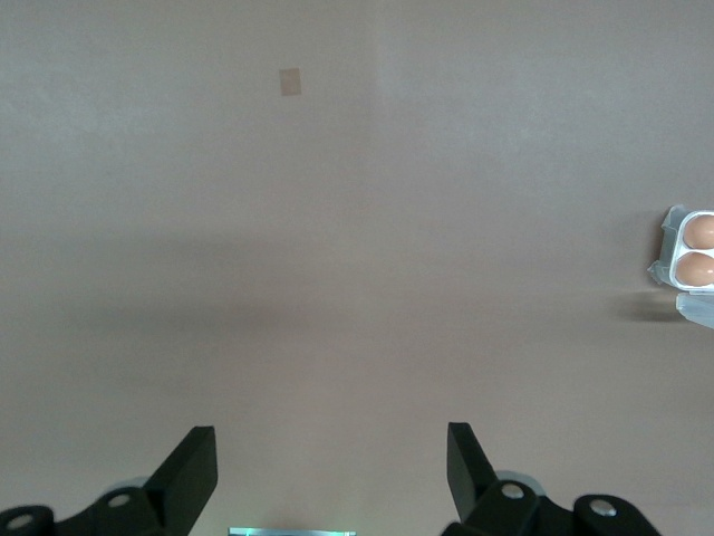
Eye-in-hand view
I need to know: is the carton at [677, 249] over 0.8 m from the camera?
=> No.
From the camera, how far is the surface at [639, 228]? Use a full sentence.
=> The distance from the camera to the surface at [639, 228] is 0.553 m.
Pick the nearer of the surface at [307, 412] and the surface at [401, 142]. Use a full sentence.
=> Comparing the surface at [307, 412] and the surface at [401, 142], the smaller distance from the camera belongs to the surface at [401, 142].
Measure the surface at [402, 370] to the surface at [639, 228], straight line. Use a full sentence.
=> The surface at [402, 370] and the surface at [639, 228] sit about 0.361 m from each other.
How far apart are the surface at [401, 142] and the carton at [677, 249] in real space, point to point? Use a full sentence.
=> The segment joining the surface at [401, 142] and the carton at [677, 249] has a length of 0.365 m.
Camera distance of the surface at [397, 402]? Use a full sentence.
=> From the look of it, the surface at [397, 402] is 0.610 m from the camera.
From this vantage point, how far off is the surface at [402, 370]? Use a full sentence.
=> Relative to the camera, the surface at [402, 370] sits at a depth of 0.598 m.
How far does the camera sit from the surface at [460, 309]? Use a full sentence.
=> The distance from the camera to the surface at [460, 309] comes out to 0.578 m.
